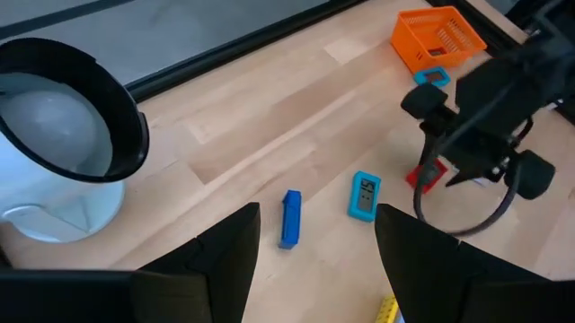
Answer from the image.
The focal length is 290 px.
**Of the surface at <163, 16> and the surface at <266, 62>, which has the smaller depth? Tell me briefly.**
Going with the surface at <266, 62>.

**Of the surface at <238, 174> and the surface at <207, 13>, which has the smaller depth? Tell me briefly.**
Going with the surface at <238, 174>.

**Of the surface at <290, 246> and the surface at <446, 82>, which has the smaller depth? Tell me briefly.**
Going with the surface at <290, 246>.

